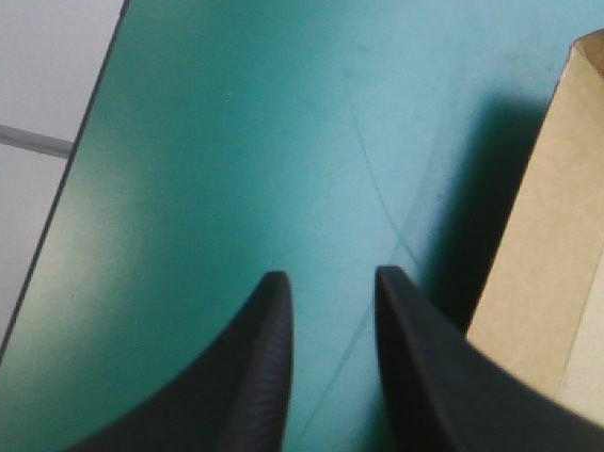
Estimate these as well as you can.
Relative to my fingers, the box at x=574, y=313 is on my right.
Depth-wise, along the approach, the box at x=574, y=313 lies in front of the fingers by 7 in.
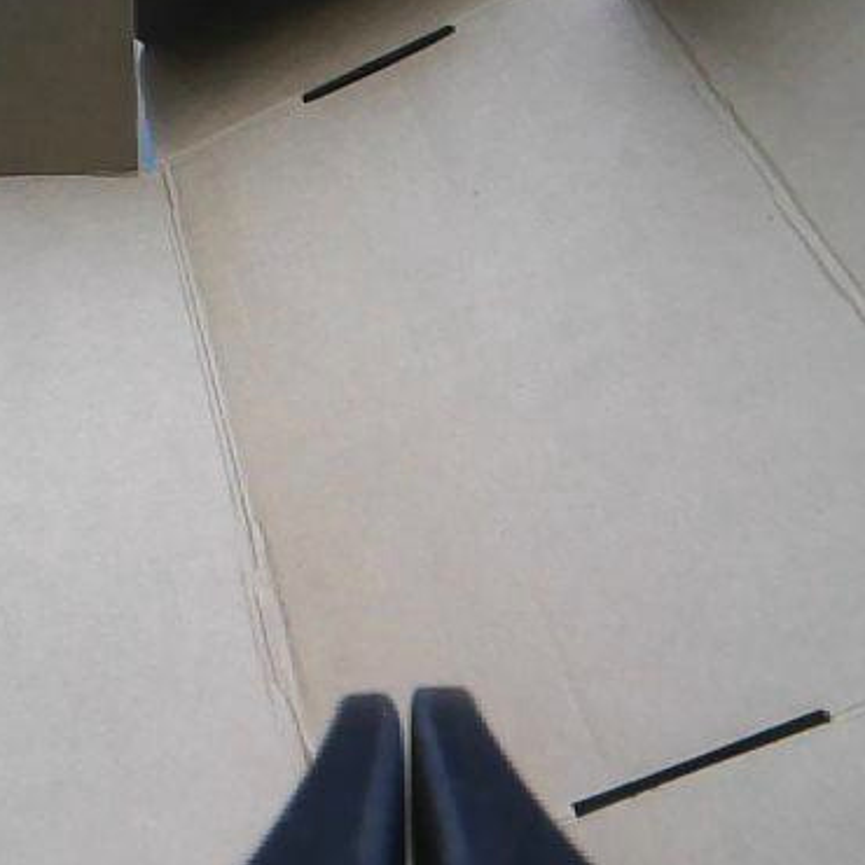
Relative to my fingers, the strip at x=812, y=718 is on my right.
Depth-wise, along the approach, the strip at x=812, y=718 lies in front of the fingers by 5 in.
